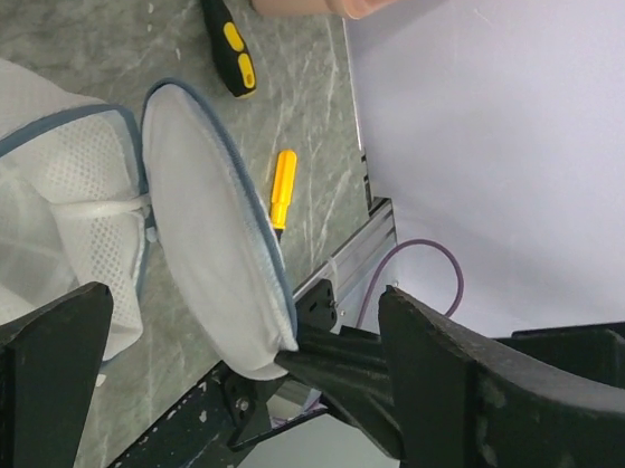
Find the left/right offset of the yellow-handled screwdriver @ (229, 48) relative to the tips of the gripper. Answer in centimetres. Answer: left: 2.4 cm
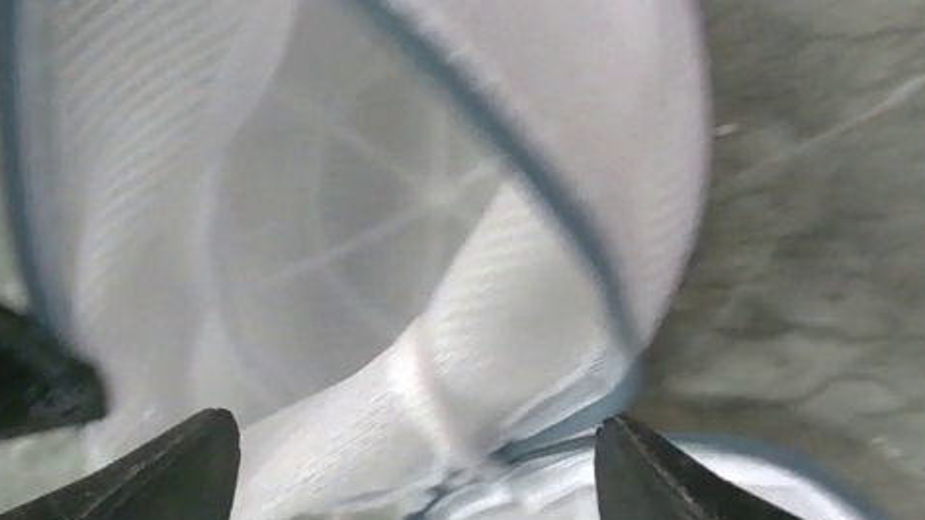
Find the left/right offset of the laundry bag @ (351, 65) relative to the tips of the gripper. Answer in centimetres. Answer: left: 2.1 cm
